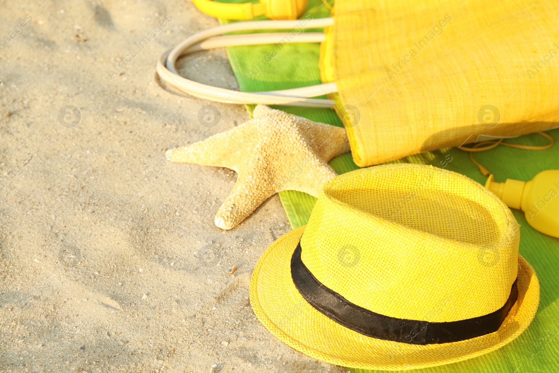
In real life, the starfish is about 0.19 metres long.
